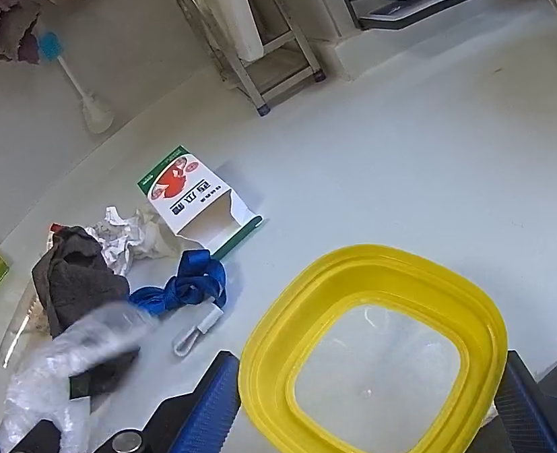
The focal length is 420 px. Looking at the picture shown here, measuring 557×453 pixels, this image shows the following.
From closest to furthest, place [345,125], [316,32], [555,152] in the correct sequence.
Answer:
[555,152], [345,125], [316,32]

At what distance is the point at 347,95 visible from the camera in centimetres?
37.4

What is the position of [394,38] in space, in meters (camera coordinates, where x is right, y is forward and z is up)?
(0.109, 0.383, 0.195)

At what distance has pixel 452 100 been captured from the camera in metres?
0.285

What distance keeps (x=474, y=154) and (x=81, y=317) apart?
0.269m

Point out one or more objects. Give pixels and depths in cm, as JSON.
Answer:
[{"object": "yellow container", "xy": [371, 368], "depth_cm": 16.8}]

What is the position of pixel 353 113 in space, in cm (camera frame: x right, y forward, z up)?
(6.1, 34.1, 9.7)

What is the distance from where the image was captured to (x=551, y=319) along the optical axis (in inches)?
5.40

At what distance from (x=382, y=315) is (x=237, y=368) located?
0.092 metres

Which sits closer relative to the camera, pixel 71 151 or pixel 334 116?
pixel 334 116

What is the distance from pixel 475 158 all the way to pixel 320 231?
105mm

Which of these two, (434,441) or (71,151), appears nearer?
(434,441)

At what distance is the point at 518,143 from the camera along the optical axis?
8.53 inches

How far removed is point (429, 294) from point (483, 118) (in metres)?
0.185

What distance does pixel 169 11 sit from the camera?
54.5 cm

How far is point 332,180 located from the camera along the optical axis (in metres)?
0.283

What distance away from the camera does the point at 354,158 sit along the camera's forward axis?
0.948 ft

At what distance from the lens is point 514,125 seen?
0.756ft
